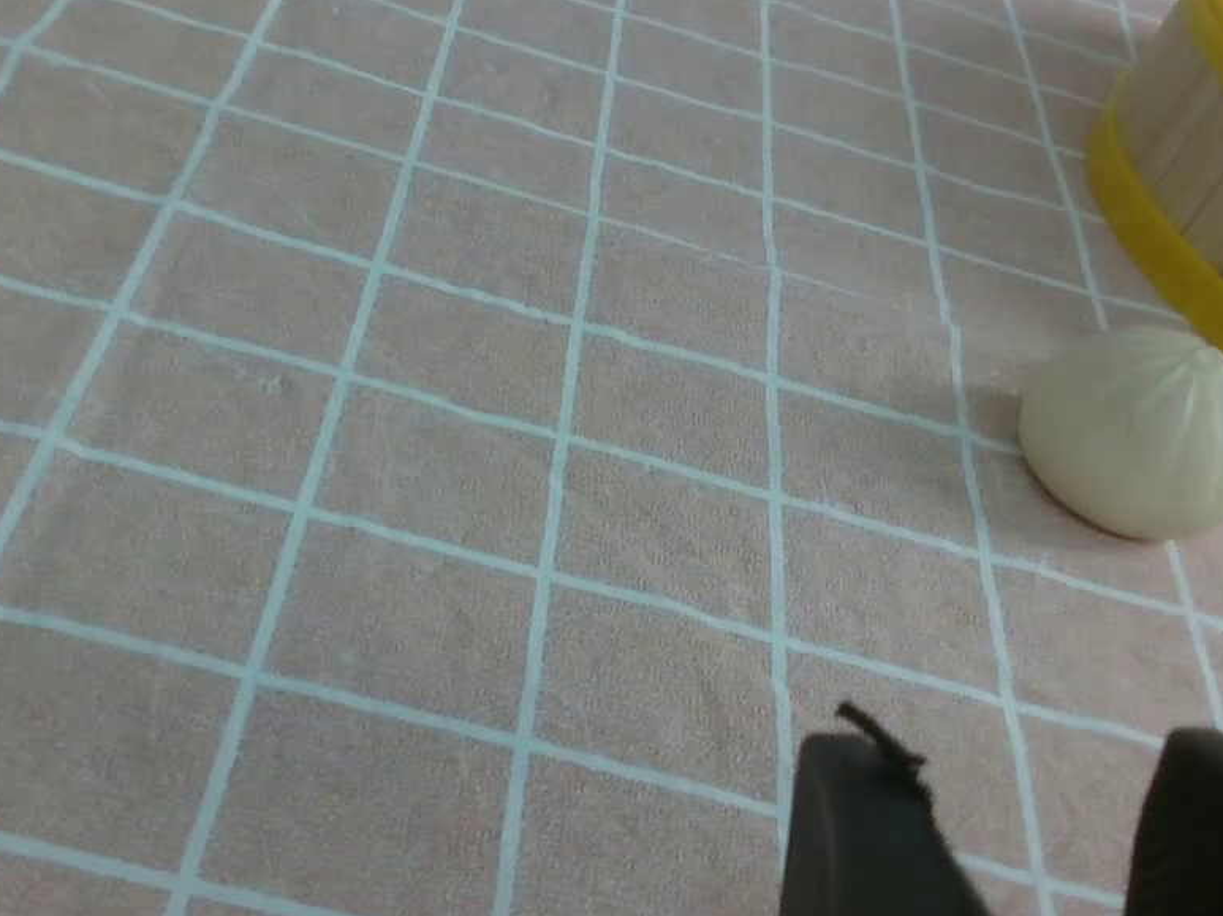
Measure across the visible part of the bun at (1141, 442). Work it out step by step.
True size ≈ 4.8 cm
Opposite edges: (1141, 326), (1141, 540)
Size in the image = 540 − 326 = 214 px
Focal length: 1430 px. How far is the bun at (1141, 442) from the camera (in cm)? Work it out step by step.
Distance = focal length × true size / size in the image = 1430 × 4.8 / 214 = 32.1 cm
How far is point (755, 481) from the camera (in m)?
0.32
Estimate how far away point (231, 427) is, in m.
0.28
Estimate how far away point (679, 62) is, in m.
0.45
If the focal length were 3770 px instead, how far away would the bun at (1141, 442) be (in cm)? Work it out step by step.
Distance = focal length × true size / size in the image = 3770 × 4.8 / 214 = 84.6 cm
